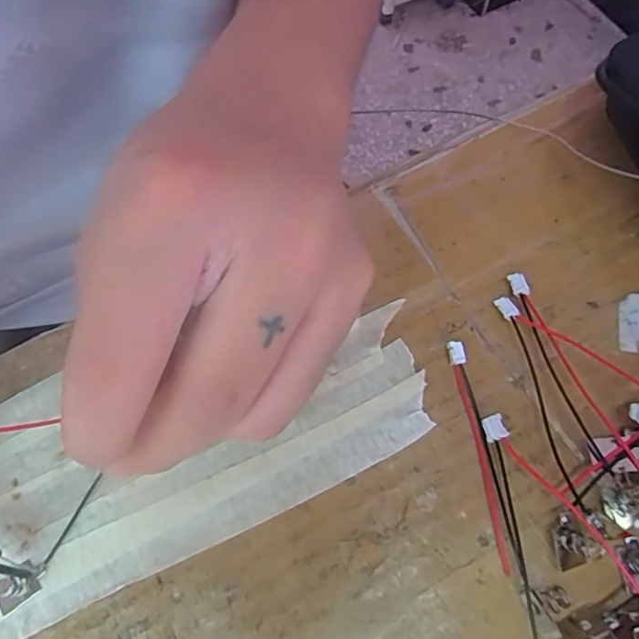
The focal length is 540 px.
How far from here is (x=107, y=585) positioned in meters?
0.150

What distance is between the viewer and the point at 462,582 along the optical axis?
0.152m

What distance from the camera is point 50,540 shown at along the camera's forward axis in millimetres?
154

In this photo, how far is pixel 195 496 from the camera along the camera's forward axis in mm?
159

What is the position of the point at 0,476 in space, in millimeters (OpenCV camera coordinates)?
(-95, 46, 160)

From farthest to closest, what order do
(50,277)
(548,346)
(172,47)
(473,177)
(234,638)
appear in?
1. (50,277)
2. (172,47)
3. (473,177)
4. (548,346)
5. (234,638)

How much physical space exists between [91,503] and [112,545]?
0.013m

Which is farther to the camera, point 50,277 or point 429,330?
point 50,277

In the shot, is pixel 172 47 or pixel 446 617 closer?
pixel 446 617

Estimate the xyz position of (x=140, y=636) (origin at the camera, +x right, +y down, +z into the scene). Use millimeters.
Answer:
(-47, 83, 146)

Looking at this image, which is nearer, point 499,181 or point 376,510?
point 376,510

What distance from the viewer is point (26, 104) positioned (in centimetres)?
23.5

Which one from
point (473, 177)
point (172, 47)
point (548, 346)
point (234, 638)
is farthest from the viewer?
point (172, 47)

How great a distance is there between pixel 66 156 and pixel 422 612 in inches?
10.33

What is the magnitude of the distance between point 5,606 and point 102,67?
0.217 m

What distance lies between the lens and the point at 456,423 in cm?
16.7

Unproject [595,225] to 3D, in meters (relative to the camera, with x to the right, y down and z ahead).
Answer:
(0.095, -0.033, 0.192)

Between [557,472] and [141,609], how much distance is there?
0.119 meters

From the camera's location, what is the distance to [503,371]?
17.3 cm

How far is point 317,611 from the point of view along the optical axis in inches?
5.87

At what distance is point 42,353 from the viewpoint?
0.173 metres

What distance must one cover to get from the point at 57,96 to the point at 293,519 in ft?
0.703
